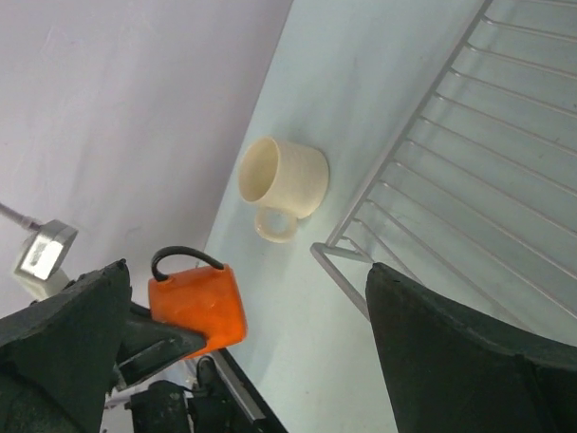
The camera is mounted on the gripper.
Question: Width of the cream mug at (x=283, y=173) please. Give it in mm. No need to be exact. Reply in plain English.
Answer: My estimate is 116 mm.

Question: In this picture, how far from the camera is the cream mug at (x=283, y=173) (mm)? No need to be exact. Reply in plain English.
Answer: Approximately 502 mm.

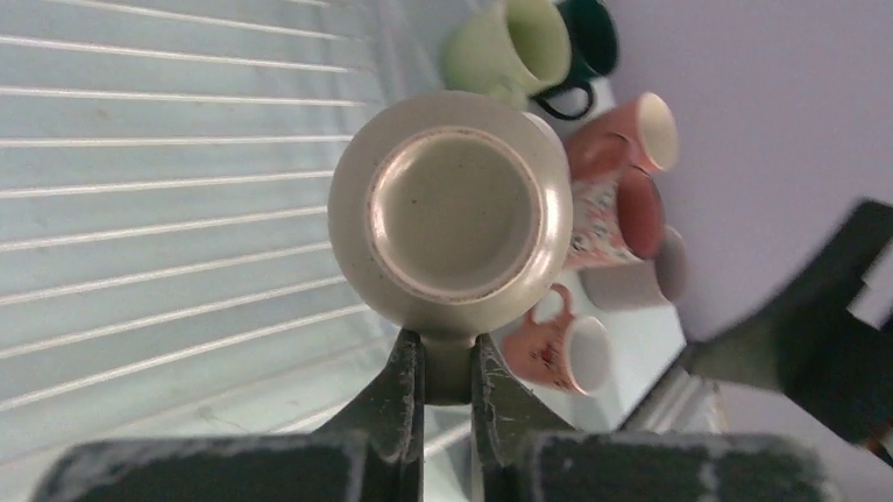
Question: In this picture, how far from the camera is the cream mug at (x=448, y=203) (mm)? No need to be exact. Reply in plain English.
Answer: Approximately 111 mm.

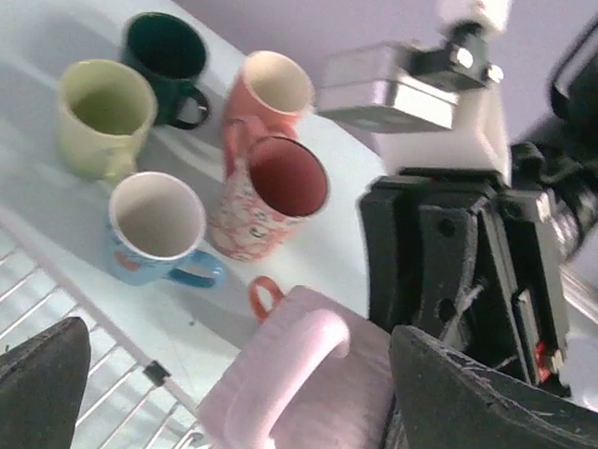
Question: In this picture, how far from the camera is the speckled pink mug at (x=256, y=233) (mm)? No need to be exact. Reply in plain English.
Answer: Approximately 510 mm.

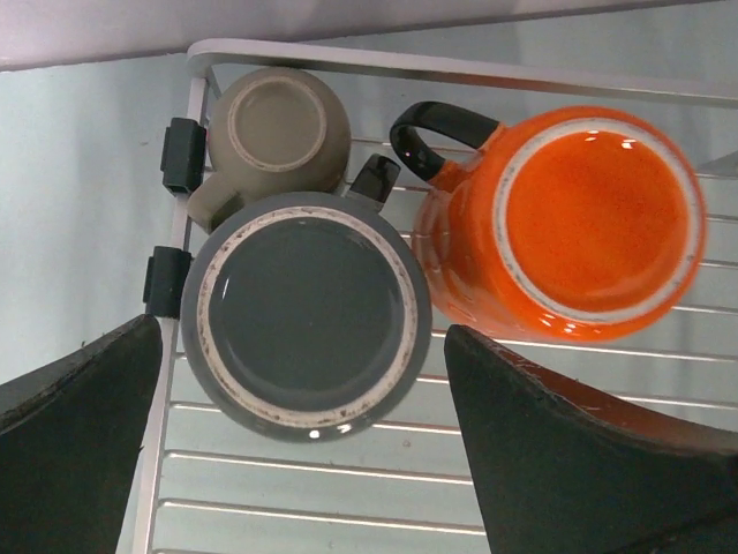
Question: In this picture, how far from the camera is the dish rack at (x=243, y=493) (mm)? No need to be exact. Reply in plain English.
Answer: Approximately 282 mm.

